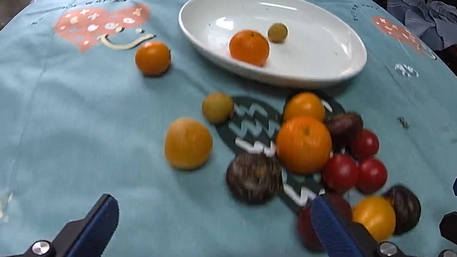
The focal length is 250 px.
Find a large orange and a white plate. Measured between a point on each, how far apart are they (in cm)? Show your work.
Large orange: pixel (303, 141), depth: about 17.9 cm
White plate: pixel (321, 51), depth: about 32.0 cm
Offset across the image: about 14.3 cm
Depth offset = 32.0 - 17.9 = 14.1 cm
Distance = sqrt(offset across the image^2 + depth offset^2) = sqrt(14.3^2 + 14.1^2) = 20.1 cm
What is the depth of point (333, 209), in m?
0.094
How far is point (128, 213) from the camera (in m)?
0.166
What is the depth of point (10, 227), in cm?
13.7
